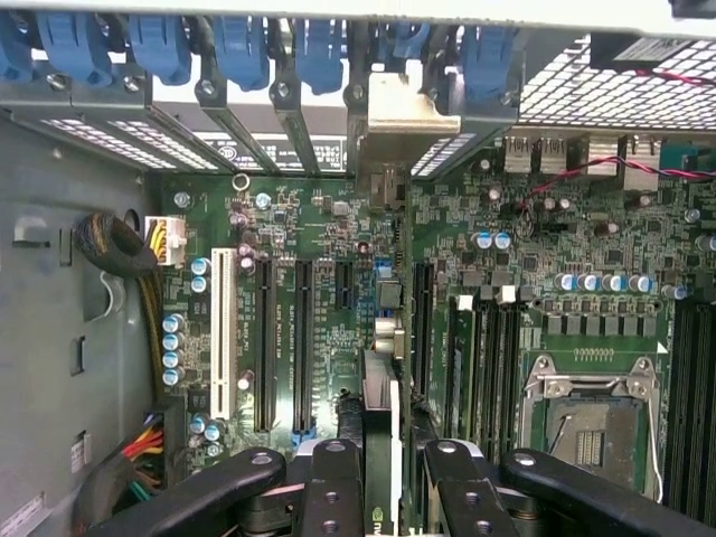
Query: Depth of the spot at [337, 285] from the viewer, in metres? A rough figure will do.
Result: roughly 0.23 meters
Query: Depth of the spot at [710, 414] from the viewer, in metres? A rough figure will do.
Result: roughly 0.24 meters
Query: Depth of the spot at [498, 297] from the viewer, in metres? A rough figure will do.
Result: roughly 0.22 meters
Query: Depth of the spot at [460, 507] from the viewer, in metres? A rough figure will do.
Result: roughly 0.08 meters
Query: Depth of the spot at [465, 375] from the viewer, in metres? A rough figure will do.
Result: roughly 0.23 meters
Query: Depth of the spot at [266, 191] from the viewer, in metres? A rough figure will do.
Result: roughly 0.23 meters
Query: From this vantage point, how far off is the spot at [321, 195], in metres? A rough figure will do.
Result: roughly 0.23 meters
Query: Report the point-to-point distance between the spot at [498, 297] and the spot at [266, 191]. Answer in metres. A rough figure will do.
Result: roughly 0.13 meters
